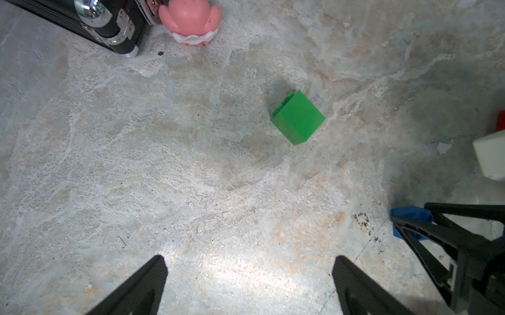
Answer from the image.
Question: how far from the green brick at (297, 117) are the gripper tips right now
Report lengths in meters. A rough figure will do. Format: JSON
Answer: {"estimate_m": 0.13}

